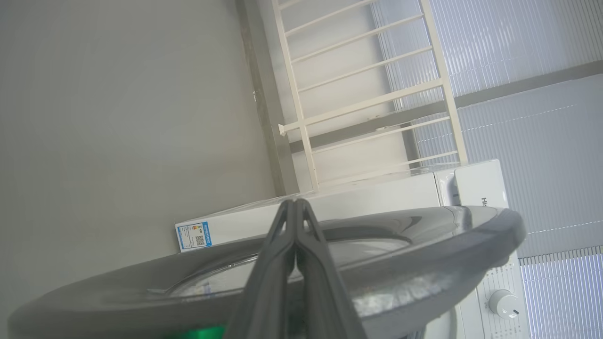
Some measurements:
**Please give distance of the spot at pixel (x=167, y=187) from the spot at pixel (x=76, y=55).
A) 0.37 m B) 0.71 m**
A)

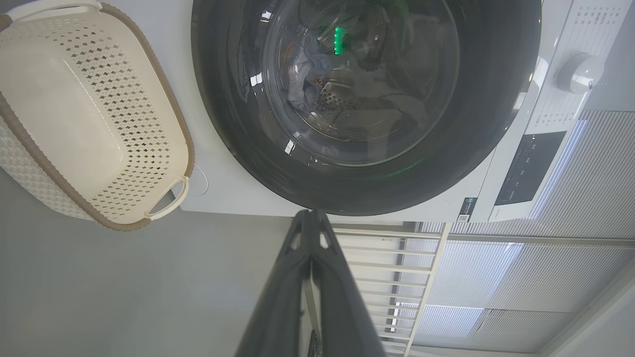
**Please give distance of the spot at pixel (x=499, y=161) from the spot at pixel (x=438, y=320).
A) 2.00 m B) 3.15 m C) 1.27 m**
A)

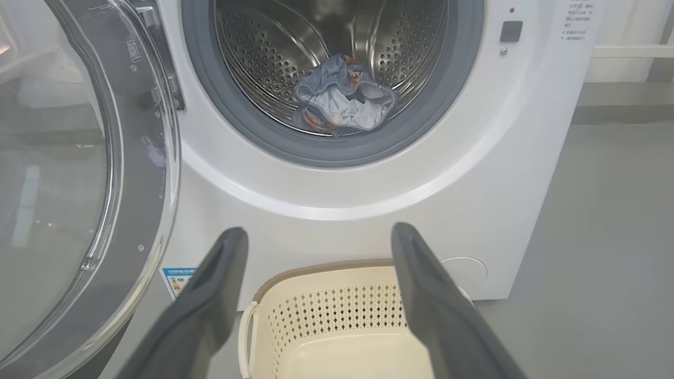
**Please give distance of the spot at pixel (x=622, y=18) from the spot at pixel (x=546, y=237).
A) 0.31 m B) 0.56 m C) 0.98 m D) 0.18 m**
C)

